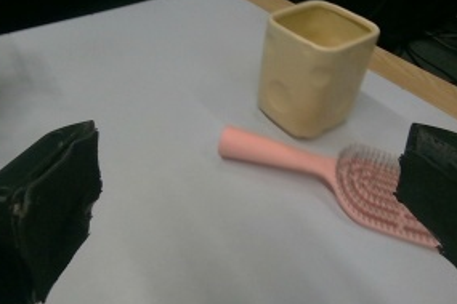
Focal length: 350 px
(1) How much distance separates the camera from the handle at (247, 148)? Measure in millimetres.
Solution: Somewhere near 314 millimetres.
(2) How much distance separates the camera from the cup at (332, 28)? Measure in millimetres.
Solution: Somewhere near 350 millimetres.
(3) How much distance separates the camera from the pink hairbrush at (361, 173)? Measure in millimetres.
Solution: Somewhere near 298 millimetres.
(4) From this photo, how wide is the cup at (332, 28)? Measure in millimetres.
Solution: That'd be about 99 millimetres.
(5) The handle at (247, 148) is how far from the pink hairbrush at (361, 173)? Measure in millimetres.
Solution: I get 99 millimetres.
